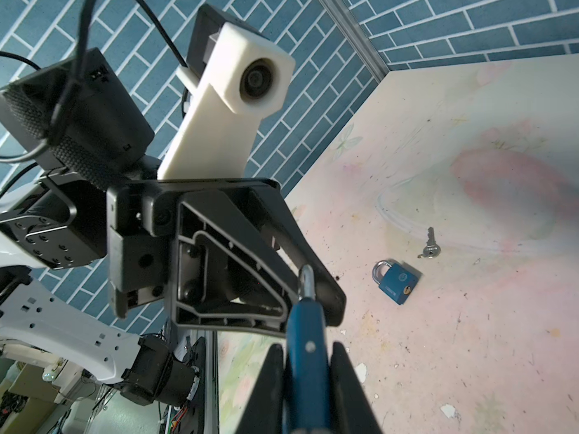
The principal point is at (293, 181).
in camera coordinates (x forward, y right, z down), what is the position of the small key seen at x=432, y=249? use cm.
(34.4, 15.9, 5.9)

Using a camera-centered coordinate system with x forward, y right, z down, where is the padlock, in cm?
(33.7, 11.6, 9.3)

